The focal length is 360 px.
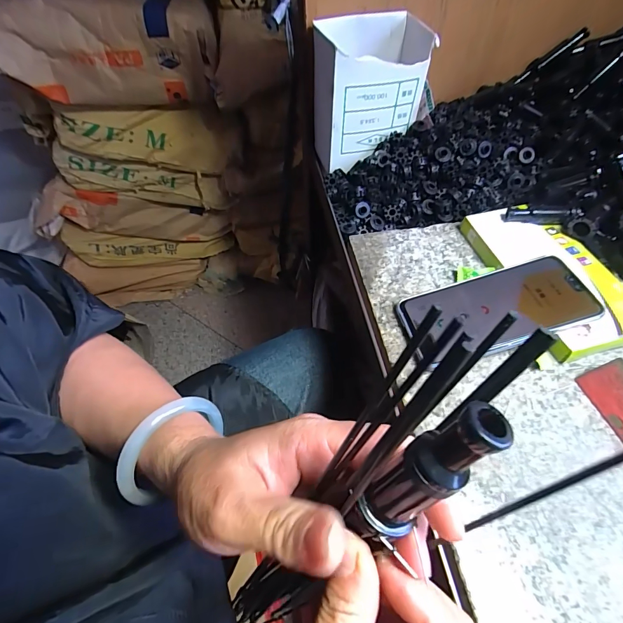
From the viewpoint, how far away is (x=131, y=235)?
1197mm

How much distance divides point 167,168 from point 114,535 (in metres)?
0.982

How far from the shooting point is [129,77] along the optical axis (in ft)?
2.568

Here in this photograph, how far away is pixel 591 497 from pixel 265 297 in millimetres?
1215

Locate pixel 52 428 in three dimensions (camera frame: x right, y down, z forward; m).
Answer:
(-0.158, 0.072, 0.222)

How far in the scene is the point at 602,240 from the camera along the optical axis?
38.8cm

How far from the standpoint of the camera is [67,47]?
735 millimetres

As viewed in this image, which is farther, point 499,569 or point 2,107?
point 2,107

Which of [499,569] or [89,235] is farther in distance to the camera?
[89,235]

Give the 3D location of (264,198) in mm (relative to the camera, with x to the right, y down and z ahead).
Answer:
(-146, -348, 1118)

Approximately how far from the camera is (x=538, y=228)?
387 millimetres

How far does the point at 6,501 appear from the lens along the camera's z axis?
0.173 metres

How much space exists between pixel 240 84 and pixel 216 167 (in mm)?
222

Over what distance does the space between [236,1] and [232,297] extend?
881 millimetres

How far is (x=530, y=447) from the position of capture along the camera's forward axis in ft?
0.888

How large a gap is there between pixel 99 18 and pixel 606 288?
96.7cm

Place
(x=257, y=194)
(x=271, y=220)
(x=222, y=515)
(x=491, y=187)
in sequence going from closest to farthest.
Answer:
(x=222, y=515) < (x=491, y=187) < (x=257, y=194) < (x=271, y=220)

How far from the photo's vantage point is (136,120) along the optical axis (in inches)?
35.24

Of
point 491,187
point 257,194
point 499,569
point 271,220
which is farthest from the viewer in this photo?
point 271,220

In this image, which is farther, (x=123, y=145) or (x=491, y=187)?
(x=123, y=145)

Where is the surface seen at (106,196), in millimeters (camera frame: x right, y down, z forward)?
(-608, -340, 1075)

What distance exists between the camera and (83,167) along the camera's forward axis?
100.5cm
